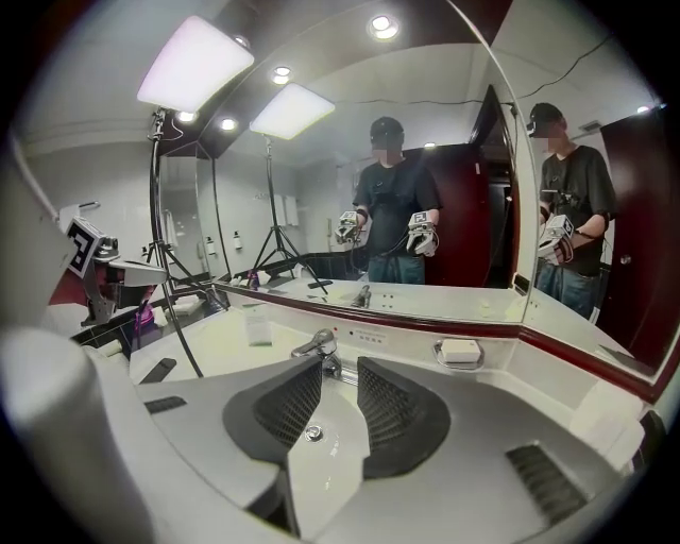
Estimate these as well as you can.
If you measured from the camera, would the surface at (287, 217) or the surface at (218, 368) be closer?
surface at (218, 368)
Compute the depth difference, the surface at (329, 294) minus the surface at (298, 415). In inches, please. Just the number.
32.9
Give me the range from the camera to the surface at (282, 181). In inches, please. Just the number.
67.3
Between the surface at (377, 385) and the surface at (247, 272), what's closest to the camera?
surface at (377, 385)
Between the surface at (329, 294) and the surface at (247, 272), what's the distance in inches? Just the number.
39.8
